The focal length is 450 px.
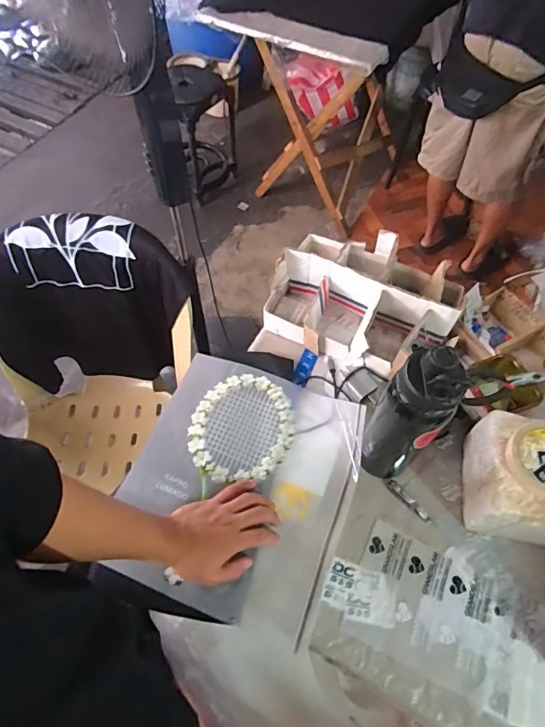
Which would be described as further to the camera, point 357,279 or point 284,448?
point 357,279

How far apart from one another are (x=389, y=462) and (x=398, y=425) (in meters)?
0.071

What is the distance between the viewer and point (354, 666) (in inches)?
21.38

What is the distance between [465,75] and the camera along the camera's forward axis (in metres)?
1.262

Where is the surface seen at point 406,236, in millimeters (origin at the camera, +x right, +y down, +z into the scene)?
(600, -570, 2003)

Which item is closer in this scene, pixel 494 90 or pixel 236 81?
pixel 494 90

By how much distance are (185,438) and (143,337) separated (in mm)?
445

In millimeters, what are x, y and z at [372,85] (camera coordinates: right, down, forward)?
(437, -1210, 1948)

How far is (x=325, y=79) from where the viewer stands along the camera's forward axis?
2268 millimetres

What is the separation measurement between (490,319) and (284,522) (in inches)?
19.83

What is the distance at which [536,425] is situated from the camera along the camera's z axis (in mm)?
576

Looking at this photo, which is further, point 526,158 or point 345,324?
point 526,158

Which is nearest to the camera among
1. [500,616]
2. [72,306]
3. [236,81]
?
[500,616]

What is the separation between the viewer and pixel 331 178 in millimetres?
2147

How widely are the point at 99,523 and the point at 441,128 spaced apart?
5.008 feet

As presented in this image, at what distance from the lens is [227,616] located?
0.561 meters

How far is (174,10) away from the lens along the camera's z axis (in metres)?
2.208

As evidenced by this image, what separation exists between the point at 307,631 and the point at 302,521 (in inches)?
5.26

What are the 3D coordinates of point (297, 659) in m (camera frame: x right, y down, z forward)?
(0.042, 0.497, 0.751)

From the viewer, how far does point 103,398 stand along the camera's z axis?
3.536ft

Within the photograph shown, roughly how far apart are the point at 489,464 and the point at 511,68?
108.8cm

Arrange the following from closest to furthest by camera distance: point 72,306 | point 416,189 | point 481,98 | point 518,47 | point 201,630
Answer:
point 201,630 < point 72,306 < point 518,47 < point 481,98 < point 416,189

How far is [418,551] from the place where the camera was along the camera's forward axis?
0.612 metres
